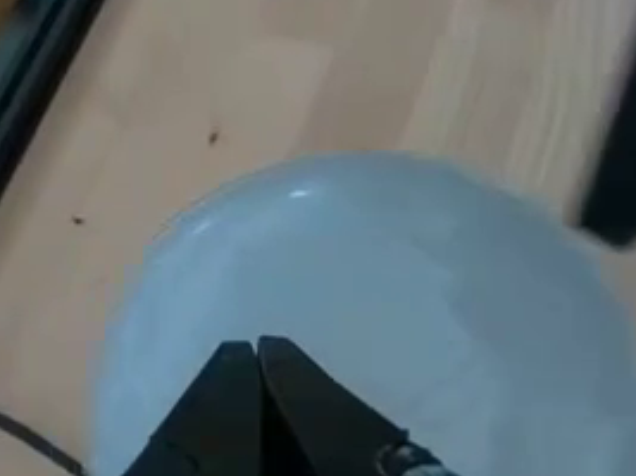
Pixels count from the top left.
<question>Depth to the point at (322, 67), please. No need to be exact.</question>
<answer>38 cm</answer>
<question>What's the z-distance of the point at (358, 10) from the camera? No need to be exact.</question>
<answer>39 cm</answer>
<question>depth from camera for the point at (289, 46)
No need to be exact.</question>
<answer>38 cm</answer>
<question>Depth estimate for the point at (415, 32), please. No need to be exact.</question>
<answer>38 cm</answer>
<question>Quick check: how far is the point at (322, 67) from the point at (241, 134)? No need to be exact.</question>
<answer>5 cm</answer>
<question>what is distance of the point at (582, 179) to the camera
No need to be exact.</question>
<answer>34 cm</answer>
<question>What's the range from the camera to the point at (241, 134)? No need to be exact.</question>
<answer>37 cm</answer>
